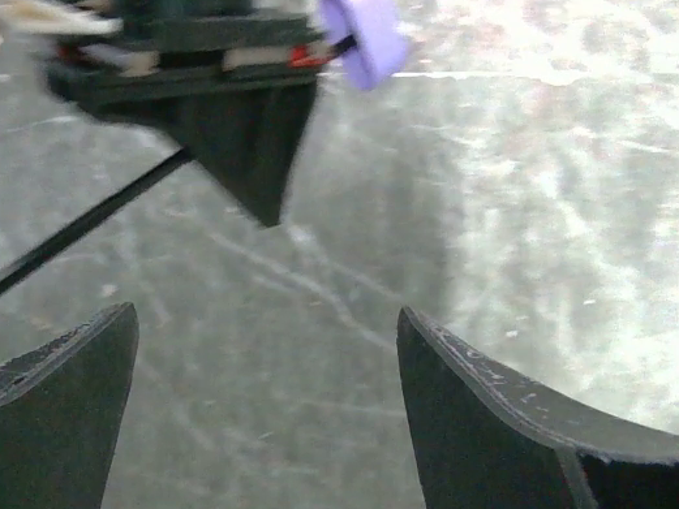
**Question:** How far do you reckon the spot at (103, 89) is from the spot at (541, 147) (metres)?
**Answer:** Roughly 0.25 m in a straight line.

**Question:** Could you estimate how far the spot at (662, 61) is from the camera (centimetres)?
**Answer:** I'd say 31 cm.

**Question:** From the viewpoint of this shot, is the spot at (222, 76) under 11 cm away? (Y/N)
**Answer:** N

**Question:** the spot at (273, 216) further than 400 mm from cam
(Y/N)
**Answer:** N

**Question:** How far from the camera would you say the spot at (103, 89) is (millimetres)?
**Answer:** 179 mm or so.

